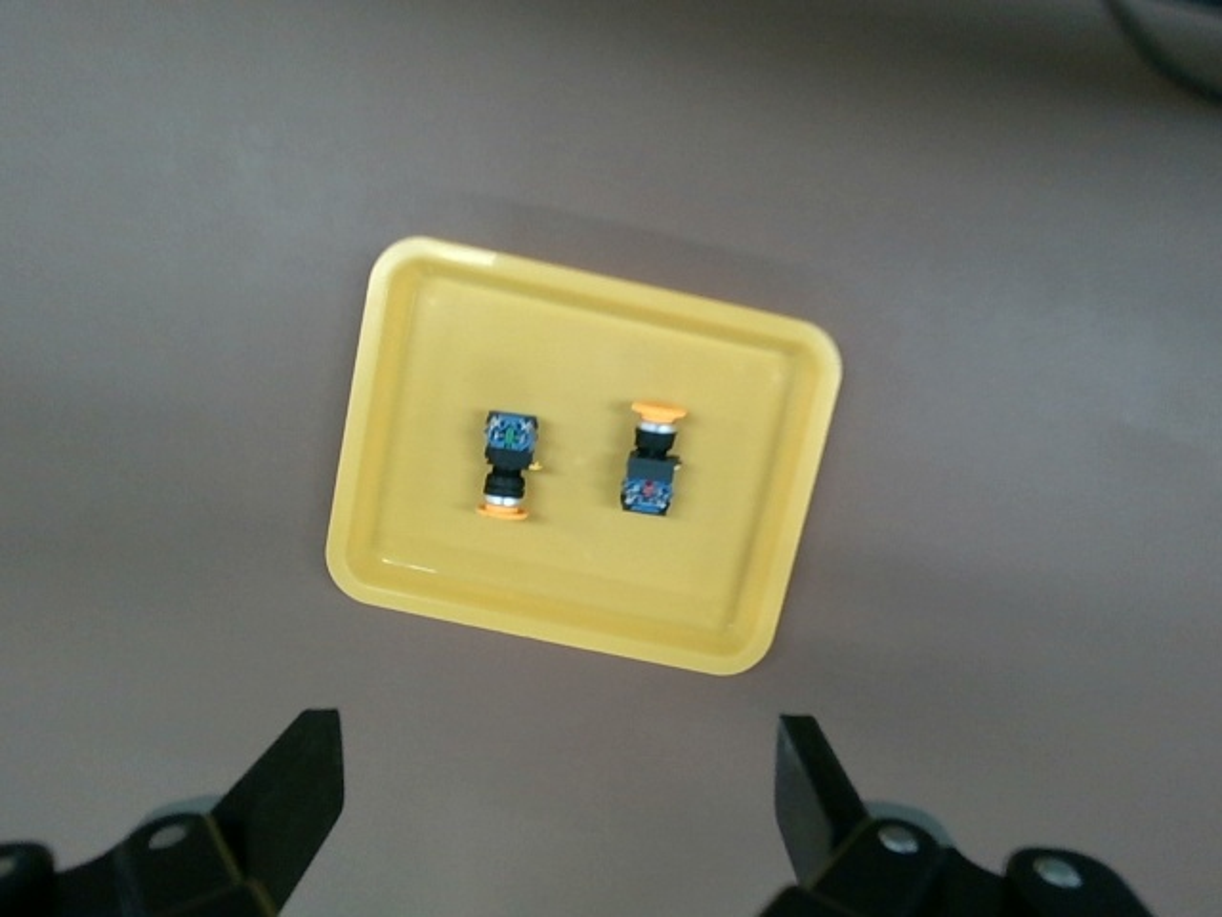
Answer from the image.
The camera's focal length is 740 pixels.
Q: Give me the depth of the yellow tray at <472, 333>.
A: 0.537 metres
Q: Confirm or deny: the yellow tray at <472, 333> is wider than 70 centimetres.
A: nope
